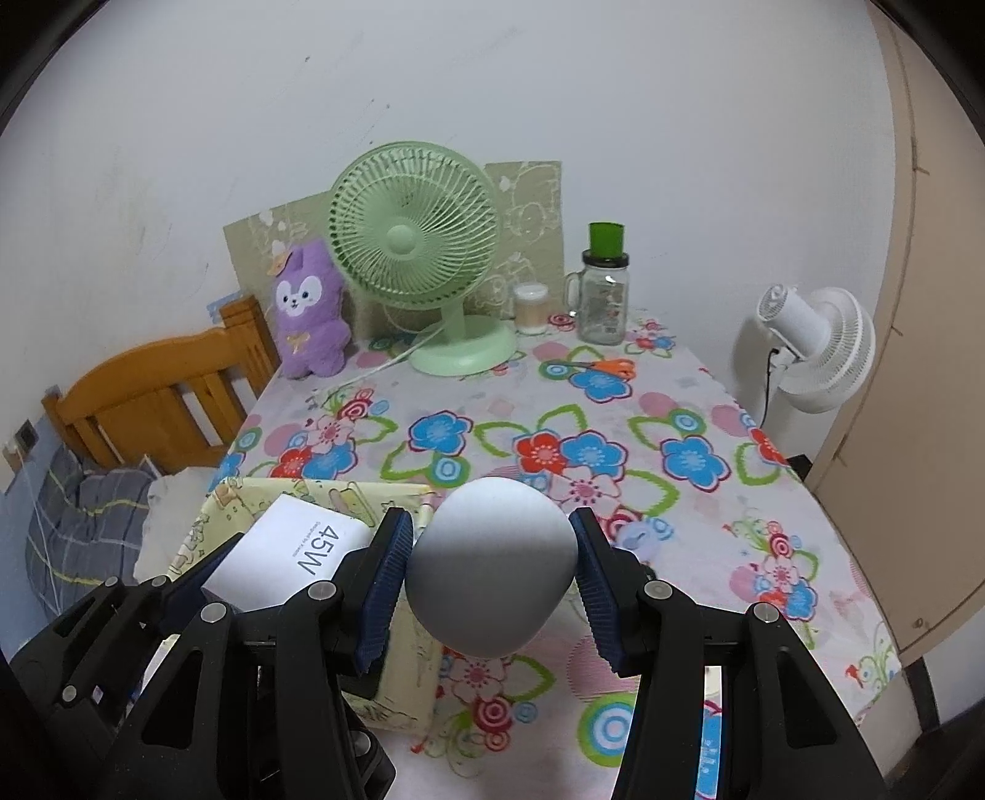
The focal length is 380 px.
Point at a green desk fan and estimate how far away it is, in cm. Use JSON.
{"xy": [418, 245], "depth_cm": 37.8}
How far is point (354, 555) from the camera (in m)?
0.09
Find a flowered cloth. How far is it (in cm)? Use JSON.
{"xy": [615, 431], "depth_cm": 41.1}
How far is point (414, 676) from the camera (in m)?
0.17
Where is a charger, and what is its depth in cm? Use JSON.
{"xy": [295, 547], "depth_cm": 11.6}
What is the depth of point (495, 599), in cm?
9.3
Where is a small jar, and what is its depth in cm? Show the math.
Pixel: (530, 307)
Endpoints: (529, 283), (534, 334)
Span in pixels = √((534 - 529)² + (334 - 283)²) = 51 px
Actual span ≈ 8.5 cm
Depth = focal length · actual span / span in pixels = 380 · 8.5 / 51 = 63.3 cm
